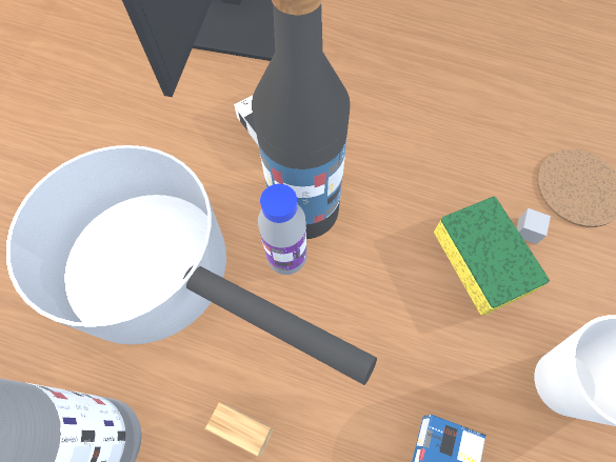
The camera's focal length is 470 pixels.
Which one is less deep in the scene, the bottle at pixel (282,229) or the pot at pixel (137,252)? bottle
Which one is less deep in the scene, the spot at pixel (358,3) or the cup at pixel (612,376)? cup at pixel (612,376)
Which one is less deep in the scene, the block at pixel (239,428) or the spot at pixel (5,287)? block at pixel (239,428)
